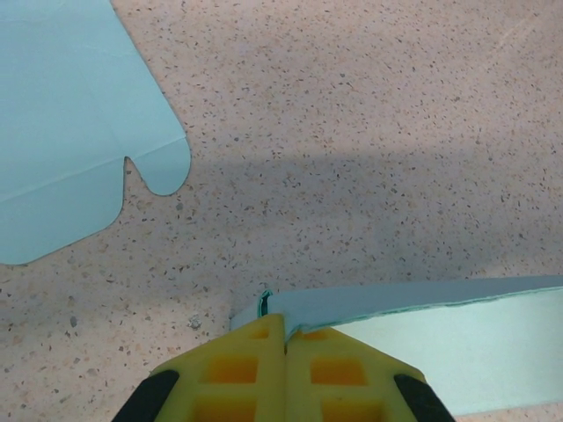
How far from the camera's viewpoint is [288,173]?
0.792ft

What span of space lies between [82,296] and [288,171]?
0.15 m

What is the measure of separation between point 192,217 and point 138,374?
9.3 centimetres

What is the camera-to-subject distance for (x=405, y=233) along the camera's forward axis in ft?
0.81

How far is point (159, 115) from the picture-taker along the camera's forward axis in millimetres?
230

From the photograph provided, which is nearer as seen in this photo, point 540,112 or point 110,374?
point 110,374

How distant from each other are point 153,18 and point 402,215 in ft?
0.79

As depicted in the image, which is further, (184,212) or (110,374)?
(184,212)

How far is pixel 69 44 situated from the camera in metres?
0.23

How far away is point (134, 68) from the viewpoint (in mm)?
239

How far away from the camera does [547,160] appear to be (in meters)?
0.30

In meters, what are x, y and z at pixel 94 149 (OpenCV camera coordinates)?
(-0.118, -0.039, 0.215)

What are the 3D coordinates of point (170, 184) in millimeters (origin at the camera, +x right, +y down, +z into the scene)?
(-71, -17, 218)

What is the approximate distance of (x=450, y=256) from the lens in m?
0.25

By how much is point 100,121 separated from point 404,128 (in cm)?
22.5

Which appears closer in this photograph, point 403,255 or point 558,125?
point 403,255

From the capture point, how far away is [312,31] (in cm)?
29.1

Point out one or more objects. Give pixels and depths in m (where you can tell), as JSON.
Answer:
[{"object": "cut-out", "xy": [62, 123], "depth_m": 0.215}, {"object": "folded pale turquoise paper box", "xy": [457, 356]}]
